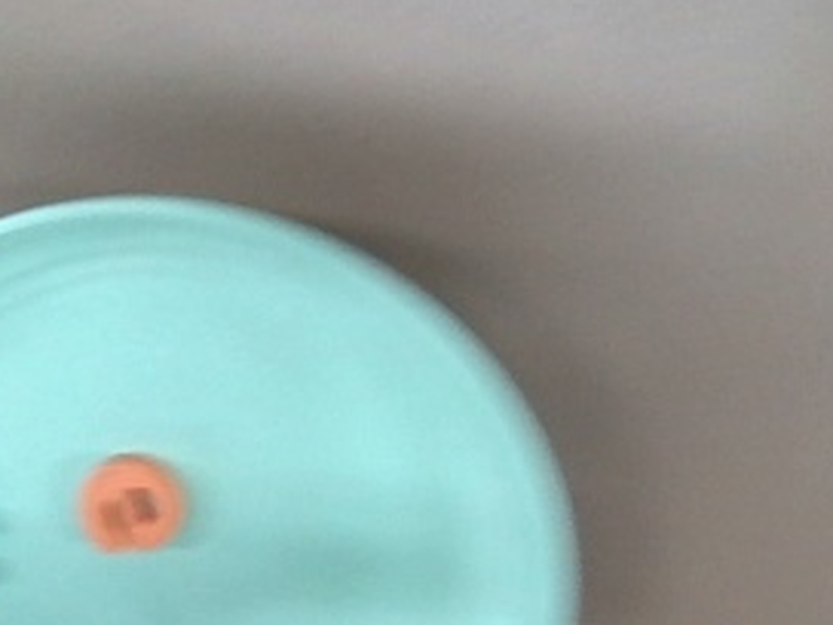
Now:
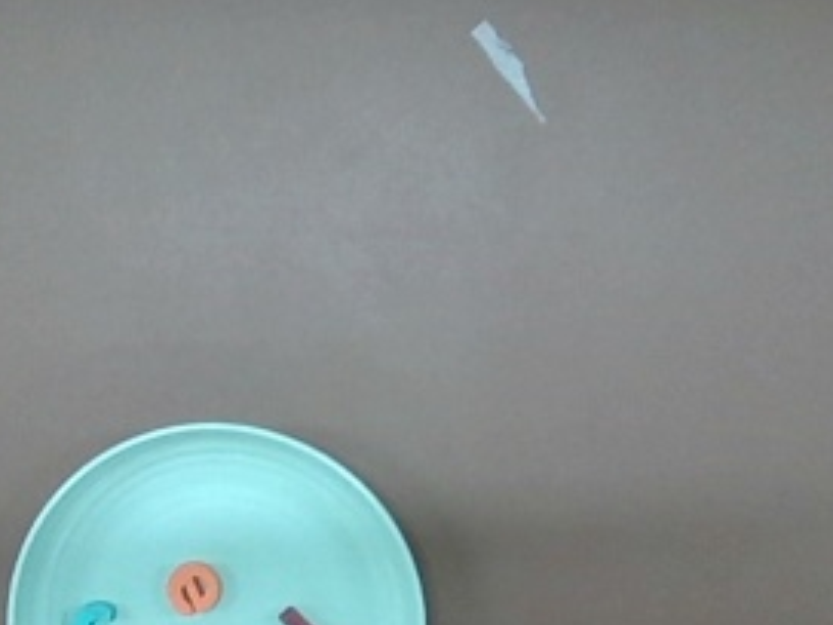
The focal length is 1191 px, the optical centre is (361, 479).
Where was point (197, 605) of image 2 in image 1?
[138, 535]
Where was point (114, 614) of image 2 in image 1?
out of view
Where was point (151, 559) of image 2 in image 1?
[51, 438]
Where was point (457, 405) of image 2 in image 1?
[702, 224]
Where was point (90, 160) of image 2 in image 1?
out of view
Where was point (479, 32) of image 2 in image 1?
out of view
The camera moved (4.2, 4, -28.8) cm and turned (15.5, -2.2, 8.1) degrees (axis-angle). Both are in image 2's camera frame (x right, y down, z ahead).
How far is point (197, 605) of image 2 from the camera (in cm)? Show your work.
Match in image 1: (138, 535)
Lens distortion: small
With the camera's turn undone = (138, 535) rotated by (-15.5, 2.2, -8.1) degrees = (208, 898)
Shift in y = 898 - 605 = 293 px
Pixels from centre = 898 - 479 = 419 px
Depth = (focal length · move down - pixels from centre · move ahead) / shift = (1191 · 4 - 419 · (-28.8)) / 293 = (4764 - (-12067.2)) / 293 = 16831.2 / 293 = 57.4 cm
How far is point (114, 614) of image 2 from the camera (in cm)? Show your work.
Match in image 1: out of view, so can't triangulate
Depth ≈ 58.0 cm
